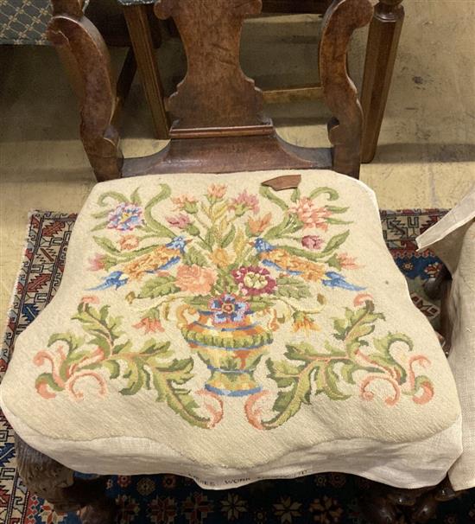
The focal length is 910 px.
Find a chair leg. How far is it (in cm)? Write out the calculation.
Pixel: (148, 64)
Endpoints: (132, 5), (165, 138)
Apparent size = √((165 - 132)² + (138 - 5)²) = 137 px
Actual size ≈ 29.0 cm
Depth = focal length · actual size / apparent size = 910 · 29.0 / 137 = 192.6 cm
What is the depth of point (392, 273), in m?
1.276
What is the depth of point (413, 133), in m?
2.156
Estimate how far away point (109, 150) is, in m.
1.362
